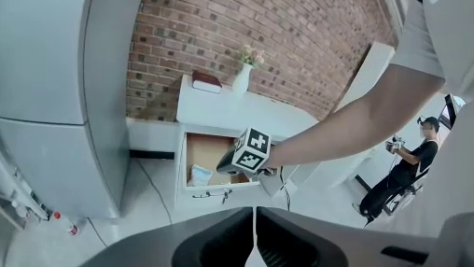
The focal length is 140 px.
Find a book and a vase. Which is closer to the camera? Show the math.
Book: pixel (205, 84), depth: about 78.7 cm
Vase: pixel (243, 76), depth: about 100.8 cm
Depths: 78.7 < 100.8
Answer: book
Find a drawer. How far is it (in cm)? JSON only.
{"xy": [214, 151], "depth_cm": 78.1}
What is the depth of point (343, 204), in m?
1.89
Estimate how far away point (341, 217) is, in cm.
162.6
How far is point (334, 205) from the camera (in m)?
1.79
